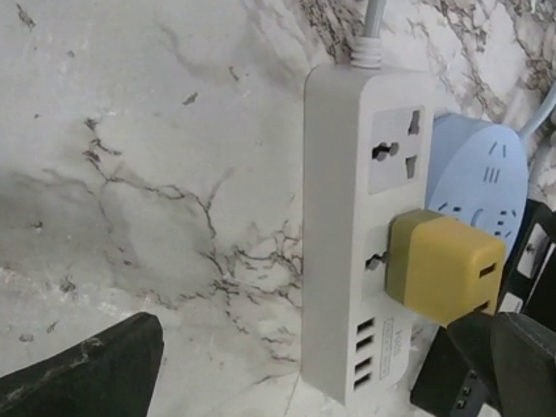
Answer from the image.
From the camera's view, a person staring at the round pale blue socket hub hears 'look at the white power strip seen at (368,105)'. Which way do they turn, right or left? left
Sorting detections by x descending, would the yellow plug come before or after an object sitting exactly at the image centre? before
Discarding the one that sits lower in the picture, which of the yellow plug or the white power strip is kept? the white power strip
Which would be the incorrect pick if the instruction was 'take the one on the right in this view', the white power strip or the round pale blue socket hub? the white power strip
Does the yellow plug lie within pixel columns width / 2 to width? yes
